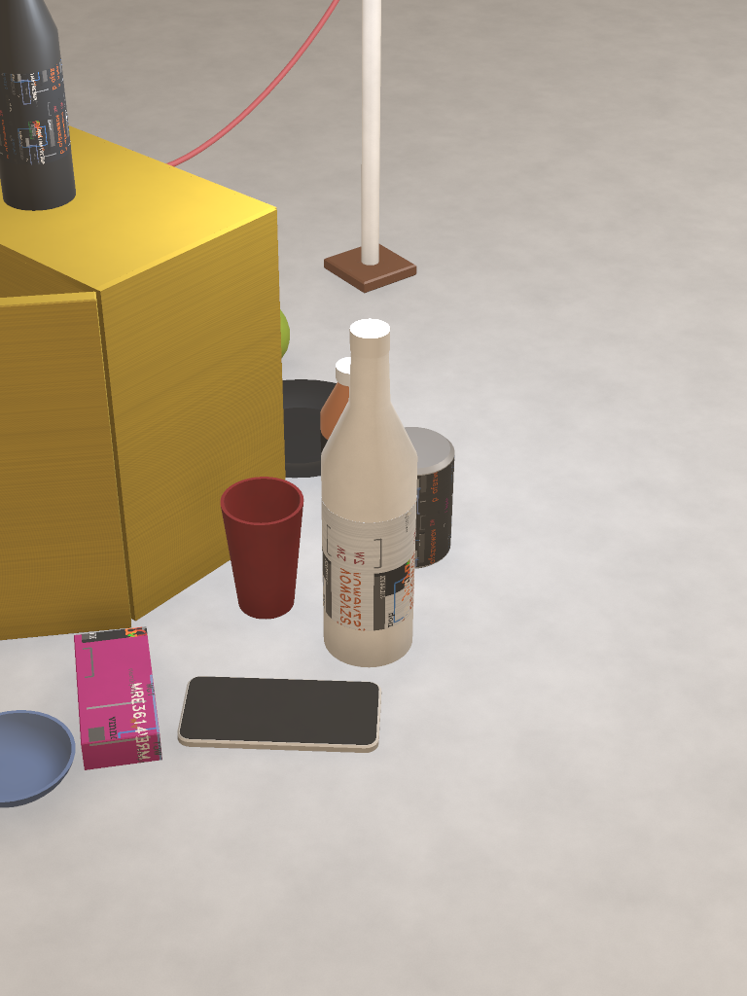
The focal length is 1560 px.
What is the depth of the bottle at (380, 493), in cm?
122.8
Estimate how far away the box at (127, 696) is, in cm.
119.5
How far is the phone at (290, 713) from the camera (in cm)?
125.1
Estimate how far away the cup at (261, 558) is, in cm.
135.1
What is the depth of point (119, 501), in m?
1.28
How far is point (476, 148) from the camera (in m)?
2.19
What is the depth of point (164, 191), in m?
1.31
